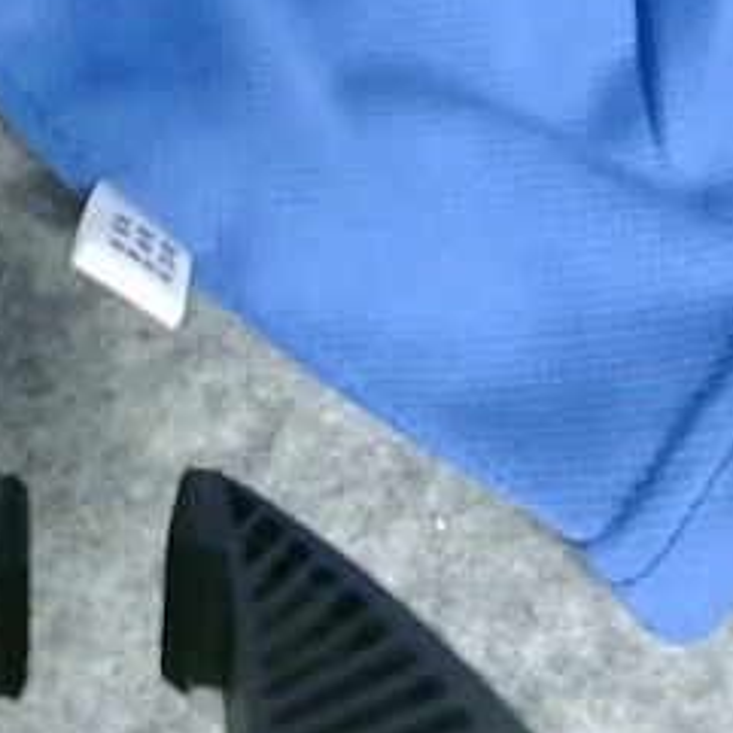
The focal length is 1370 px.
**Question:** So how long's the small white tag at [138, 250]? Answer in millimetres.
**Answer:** 16 mm

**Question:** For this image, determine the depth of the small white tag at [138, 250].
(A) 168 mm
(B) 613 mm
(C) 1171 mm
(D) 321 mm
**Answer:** (A)

